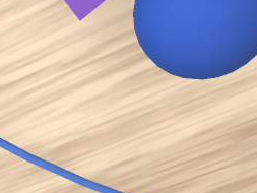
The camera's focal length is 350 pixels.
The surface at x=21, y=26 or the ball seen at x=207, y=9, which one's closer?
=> the ball seen at x=207, y=9
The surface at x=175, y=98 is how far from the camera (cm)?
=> 23.7 cm
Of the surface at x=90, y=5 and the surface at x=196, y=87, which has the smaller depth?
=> the surface at x=90, y=5
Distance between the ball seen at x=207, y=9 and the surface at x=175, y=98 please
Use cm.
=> 8.8 cm
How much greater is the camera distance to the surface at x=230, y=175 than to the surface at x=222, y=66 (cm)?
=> 8.6 cm
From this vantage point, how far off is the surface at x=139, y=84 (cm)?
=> 23.1 cm
